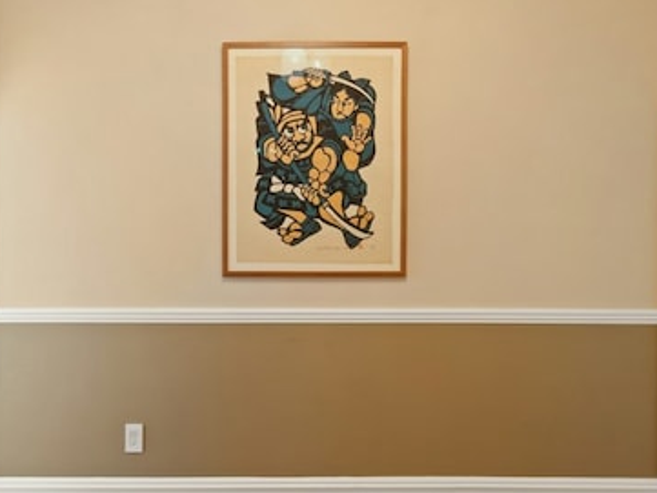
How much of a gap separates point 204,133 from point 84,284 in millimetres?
859

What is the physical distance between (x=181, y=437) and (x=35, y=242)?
108 centimetres

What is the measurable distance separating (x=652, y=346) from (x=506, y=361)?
2.15 ft

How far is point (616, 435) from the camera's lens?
2805 millimetres

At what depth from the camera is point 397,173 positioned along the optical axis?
2804 mm

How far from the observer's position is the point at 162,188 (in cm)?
285

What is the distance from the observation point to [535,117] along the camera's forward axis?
9.11 ft

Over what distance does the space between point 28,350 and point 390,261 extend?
5.46 ft

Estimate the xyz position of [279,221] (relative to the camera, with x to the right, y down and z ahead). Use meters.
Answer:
(-0.22, -0.11, 2.83)

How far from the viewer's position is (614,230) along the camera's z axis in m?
2.78

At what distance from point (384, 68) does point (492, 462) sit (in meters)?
1.82

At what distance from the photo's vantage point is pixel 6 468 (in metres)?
2.89

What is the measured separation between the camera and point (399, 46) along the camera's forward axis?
2776mm

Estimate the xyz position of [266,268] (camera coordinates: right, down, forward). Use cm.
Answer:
(-27, 10, 284)

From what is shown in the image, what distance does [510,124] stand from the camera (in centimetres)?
278

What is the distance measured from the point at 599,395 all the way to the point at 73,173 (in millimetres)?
2547

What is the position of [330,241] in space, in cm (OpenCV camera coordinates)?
(1, -3, 283)

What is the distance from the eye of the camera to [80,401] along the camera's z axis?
2.88 meters
